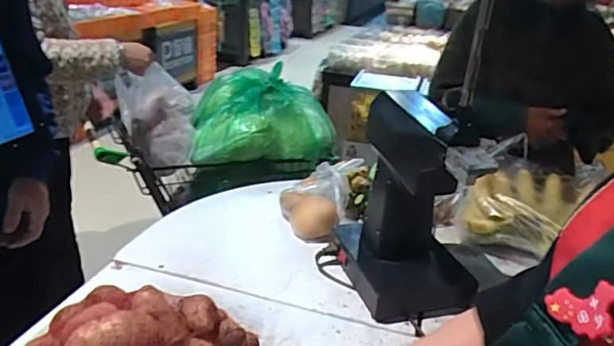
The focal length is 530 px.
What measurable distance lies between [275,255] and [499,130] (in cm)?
59.3

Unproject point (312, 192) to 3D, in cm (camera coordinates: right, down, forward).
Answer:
(1.2, 4.5, 119.2)

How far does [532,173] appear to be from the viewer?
1205 millimetres

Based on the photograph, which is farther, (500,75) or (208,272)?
(500,75)

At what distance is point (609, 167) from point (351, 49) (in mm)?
1304

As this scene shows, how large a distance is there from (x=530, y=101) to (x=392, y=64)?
1345 mm

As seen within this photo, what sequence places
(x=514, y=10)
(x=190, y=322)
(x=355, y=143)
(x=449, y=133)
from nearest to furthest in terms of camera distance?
(x=190, y=322)
(x=449, y=133)
(x=514, y=10)
(x=355, y=143)

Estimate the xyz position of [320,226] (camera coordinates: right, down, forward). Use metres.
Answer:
(0.033, 0.125, 1.238)

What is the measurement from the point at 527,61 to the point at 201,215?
2.764ft

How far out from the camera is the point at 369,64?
2.582 m

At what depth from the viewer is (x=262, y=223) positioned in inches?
49.42

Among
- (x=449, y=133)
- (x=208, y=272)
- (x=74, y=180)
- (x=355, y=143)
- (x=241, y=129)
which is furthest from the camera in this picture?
(x=355, y=143)

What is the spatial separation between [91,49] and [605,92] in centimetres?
128.8

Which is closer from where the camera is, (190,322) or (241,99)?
(190,322)

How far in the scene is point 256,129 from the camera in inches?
59.14

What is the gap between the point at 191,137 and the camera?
157.3 cm

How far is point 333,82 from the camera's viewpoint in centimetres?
257.7

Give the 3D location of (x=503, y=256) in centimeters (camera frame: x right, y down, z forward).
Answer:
(42.0, 17.9, 113.0)

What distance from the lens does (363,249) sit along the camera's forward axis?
103.1 cm

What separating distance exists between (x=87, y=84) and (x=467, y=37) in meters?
0.955

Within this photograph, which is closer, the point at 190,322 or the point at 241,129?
the point at 190,322

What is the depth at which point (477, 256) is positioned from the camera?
3.792 feet

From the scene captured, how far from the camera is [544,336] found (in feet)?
0.850
